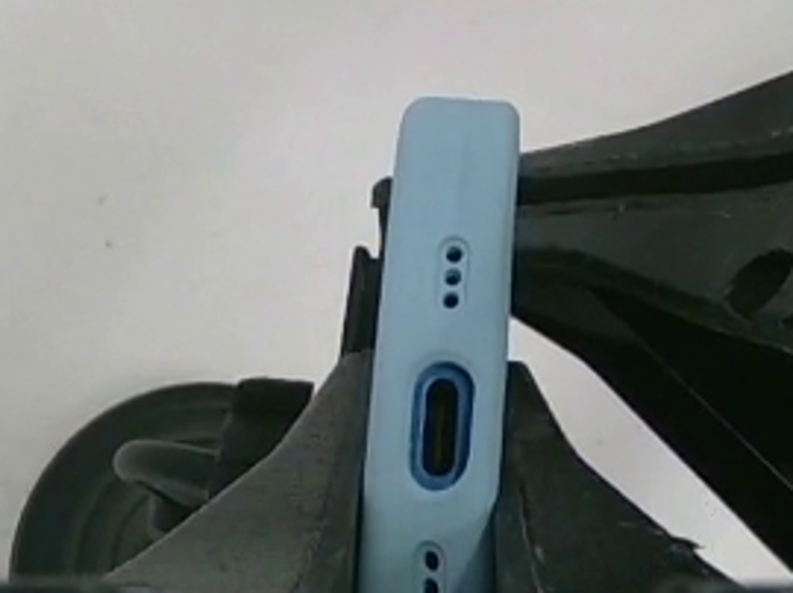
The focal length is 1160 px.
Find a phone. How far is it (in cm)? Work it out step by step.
Position in the image: (442, 342)
Edges: (362, 486), (497, 492)
Apparent size = sqrt((497 - 362)^2 + (492 - 486)^2) = 135 px
Physical size: about 1.2 cm
Distance = focal length * physical size / apparent size = 1160 * 1.2 / 135 = 10.3 cm
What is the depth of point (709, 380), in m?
0.153
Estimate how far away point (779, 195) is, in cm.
13.5
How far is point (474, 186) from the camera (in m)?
0.116
